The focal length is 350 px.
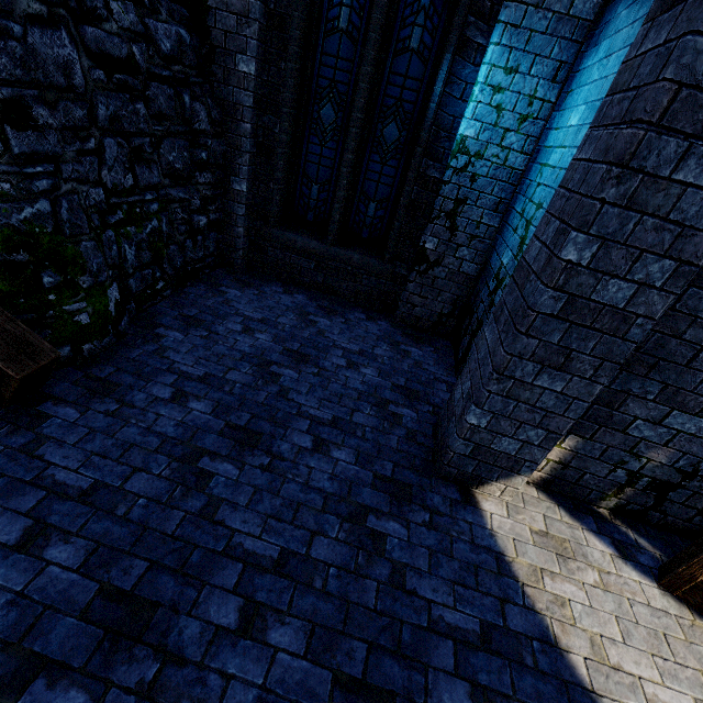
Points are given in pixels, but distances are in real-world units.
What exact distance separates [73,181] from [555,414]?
4.71 metres

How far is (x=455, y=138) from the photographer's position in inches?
189

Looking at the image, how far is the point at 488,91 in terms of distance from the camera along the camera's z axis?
4.27 metres

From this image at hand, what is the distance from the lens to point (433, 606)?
98.3 inches

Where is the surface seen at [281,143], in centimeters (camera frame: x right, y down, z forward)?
(-103, -307, 519)

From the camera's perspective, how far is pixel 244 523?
266cm

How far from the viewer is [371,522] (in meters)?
2.92

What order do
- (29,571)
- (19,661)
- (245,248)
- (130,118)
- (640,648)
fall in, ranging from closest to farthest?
(19,661) → (29,571) → (640,648) → (130,118) → (245,248)

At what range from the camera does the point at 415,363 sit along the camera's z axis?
16.9 feet

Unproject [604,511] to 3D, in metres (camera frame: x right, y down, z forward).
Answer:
(2.62, 1.65, 3.64)

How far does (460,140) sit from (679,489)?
4.56 meters

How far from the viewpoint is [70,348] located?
347 cm

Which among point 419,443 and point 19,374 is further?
point 419,443

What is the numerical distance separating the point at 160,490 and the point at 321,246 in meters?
4.30

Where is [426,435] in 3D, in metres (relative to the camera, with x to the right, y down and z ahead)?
(0.84, 0.94, 3.94)

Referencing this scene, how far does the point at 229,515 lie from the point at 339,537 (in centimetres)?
87

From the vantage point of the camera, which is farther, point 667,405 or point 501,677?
point 667,405

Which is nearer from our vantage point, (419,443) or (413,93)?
(419,443)

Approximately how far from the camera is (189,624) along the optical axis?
210 cm

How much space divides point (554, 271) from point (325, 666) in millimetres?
2844

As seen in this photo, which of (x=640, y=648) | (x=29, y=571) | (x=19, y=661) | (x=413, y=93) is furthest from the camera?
(x=413, y=93)

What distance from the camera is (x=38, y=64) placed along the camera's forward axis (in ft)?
9.00

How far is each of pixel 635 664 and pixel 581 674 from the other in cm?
49
